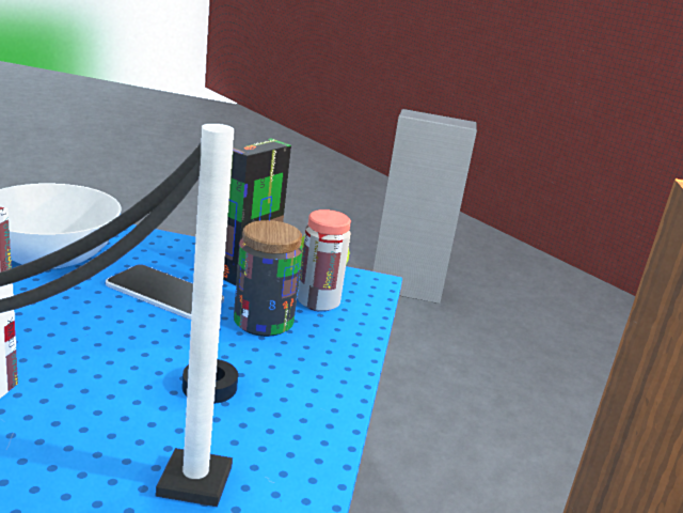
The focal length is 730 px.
* **direct distance the phone at (156, 289)–the jar at (323, 260) (cm):** 23.3
* **depth of the phone at (156, 289) (cm):** 100.5
* **range the bowl at (52, 217) to the spot at (193, 465) (cm):** 59.9
* **camera depth of the jar at (323, 260) (cm):** 98.5
* **estimated depth of the spot at (49, 247) (cm):** 97.0
